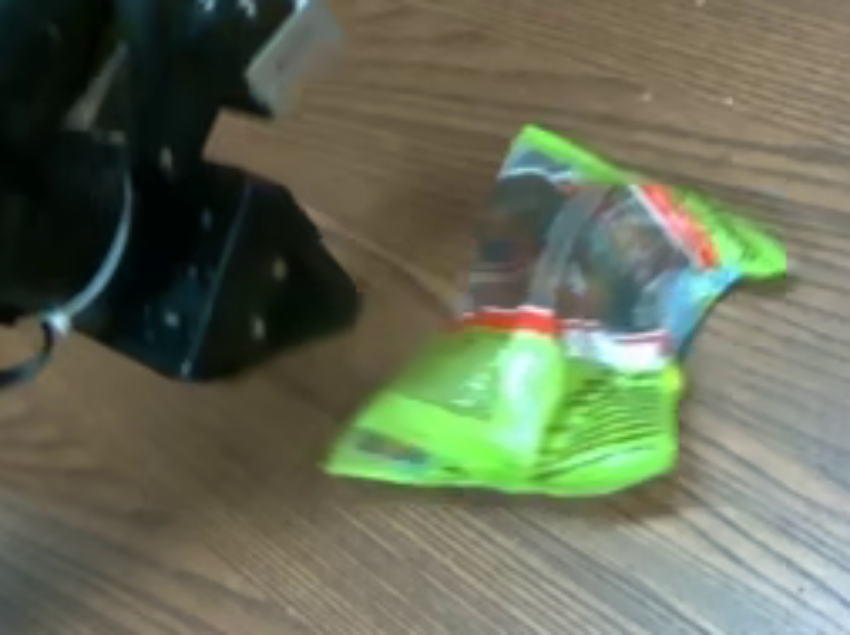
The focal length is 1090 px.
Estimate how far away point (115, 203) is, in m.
0.311
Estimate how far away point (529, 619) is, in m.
0.430
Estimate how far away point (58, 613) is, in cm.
53.2
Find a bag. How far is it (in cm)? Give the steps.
Location: (576, 334)
Opposite edges: (484, 490), (657, 186)
Span in pixels = sqrt((657 - 484)^2 + (490 - 186)^2) = 350 px
Physical span ≈ 14.1 cm
Distance from the camera = focal length * physical span / span in pixels = 1090 * 14.1 / 350 = 43.9 cm
